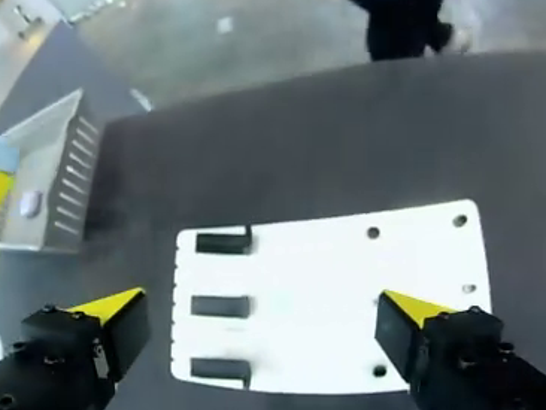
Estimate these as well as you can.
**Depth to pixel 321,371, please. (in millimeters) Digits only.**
240

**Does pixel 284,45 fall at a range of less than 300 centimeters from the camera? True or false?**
true

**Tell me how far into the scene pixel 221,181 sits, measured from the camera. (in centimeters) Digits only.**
34.2

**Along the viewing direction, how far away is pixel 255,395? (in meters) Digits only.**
0.253

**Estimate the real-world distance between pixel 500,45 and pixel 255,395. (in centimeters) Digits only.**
154.4

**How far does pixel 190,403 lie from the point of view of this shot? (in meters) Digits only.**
0.266

